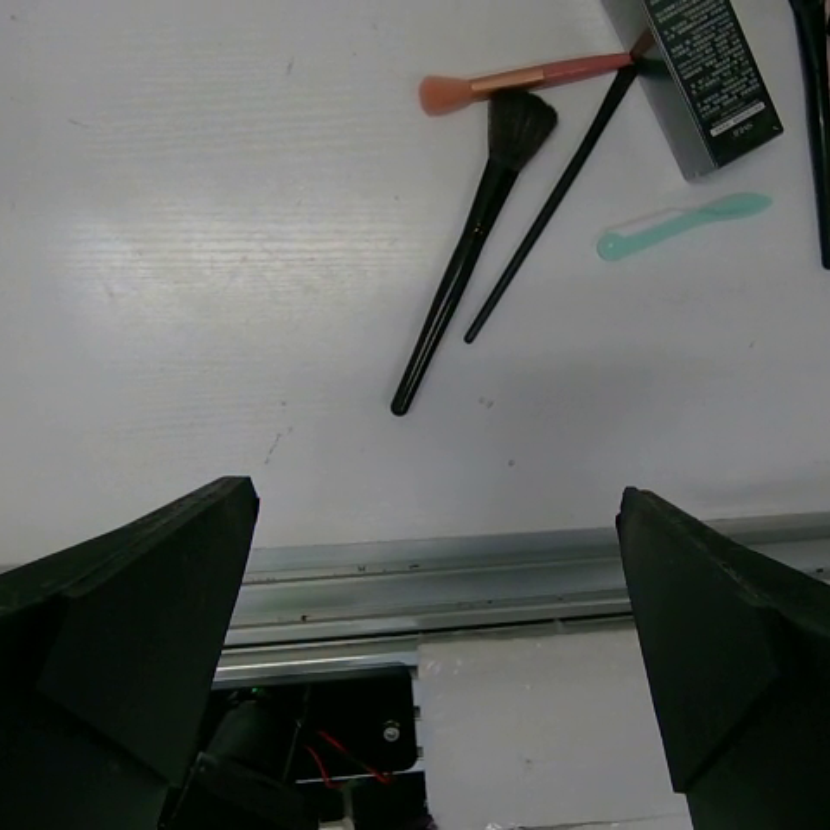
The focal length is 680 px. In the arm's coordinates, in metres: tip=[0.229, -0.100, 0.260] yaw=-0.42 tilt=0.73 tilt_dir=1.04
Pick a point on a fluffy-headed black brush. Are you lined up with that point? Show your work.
Fluffy-headed black brush: pixel (523, 121)
Spot straight below the gripper: (410, 382)
Gap right in the picture ≈ 0.061 m
Gap up in the picture ≈ 0.141 m
Picture right, in the arm's axes = (cos(yaw), sin(yaw)) = (cos(-0.42), sin(-0.42)) = (0.913, -0.408)
Picture up, in the arm's axes = (-sin(yaw), cos(yaw)) = (0.408, 0.913)
Move = gap right × picture right + gap up × picture up = 0.061 × (0.913, -0.408) + 0.141 × (0.408, 0.913) = (0.113, 0.104) m
Goal = tip + move = (0.229, -0.100) + (0.113, 0.104) = (0.342, 0.004) m
Distance to move = √(0.113² + 0.104²) = 0.154 m
Lined up (within 0.02 m)? 0.154 ≥ 0.02, so no
